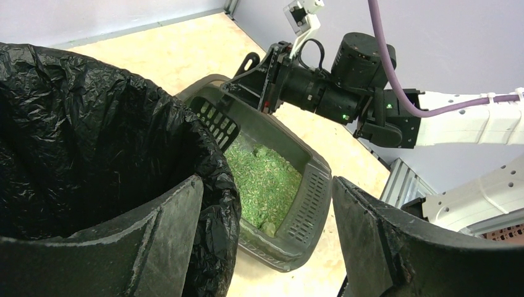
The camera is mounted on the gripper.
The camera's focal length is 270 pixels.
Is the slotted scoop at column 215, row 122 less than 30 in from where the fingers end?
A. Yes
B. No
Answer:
A.
